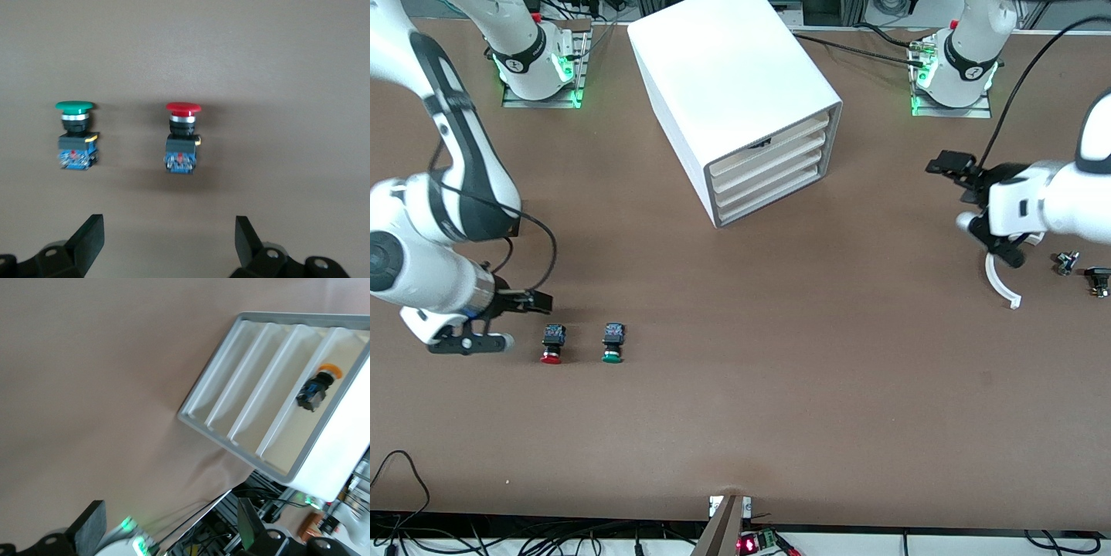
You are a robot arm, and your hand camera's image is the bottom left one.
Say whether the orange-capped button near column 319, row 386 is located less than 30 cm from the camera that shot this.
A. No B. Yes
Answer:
A
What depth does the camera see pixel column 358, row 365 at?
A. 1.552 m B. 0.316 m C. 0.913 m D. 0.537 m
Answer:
B
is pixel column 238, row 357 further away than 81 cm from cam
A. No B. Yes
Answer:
A
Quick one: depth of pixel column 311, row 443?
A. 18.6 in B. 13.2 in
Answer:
B
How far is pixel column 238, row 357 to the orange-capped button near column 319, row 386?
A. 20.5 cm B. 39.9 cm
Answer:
A
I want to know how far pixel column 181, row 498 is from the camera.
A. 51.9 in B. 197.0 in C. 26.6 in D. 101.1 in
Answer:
C
